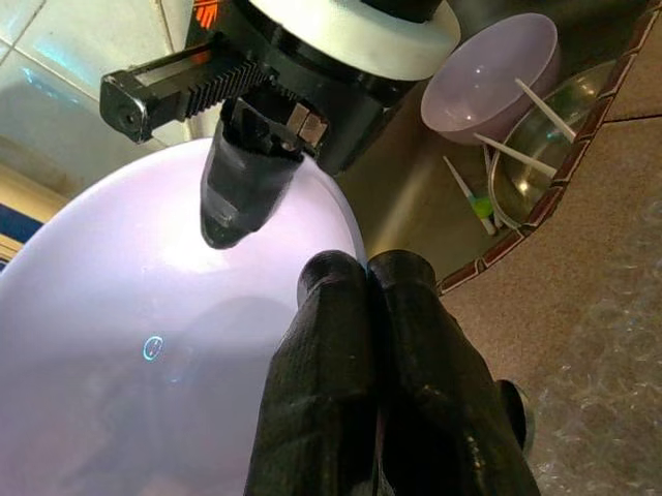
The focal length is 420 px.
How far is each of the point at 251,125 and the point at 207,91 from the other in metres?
0.019

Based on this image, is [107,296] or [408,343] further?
[107,296]

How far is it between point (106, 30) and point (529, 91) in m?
0.430

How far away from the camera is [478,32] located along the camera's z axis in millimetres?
494

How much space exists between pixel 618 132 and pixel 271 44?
0.127 meters

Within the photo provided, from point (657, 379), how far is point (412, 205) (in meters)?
0.374

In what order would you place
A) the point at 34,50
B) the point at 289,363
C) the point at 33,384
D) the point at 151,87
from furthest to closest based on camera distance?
1. the point at 34,50
2. the point at 33,384
3. the point at 151,87
4. the point at 289,363

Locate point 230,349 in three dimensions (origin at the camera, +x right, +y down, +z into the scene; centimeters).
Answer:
(-4.6, 4.5, 18.4)

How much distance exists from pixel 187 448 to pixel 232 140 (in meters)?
0.127

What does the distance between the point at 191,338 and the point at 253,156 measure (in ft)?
0.346

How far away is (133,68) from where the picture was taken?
0.093 metres

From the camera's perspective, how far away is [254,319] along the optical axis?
184mm

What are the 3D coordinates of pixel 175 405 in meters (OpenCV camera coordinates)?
(-0.068, 0.068, 0.178)

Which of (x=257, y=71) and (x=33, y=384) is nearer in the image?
(x=257, y=71)

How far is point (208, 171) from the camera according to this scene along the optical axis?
0.136 m

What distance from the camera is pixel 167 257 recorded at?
0.624 ft

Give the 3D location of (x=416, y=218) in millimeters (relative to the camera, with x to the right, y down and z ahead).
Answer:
(92, -33, 462)

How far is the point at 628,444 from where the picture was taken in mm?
103

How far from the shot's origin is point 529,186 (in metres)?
0.359

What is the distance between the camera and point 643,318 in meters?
0.113

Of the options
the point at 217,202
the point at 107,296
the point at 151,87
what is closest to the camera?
the point at 151,87

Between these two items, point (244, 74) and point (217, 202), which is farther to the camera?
point (217, 202)

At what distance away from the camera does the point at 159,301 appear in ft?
0.630
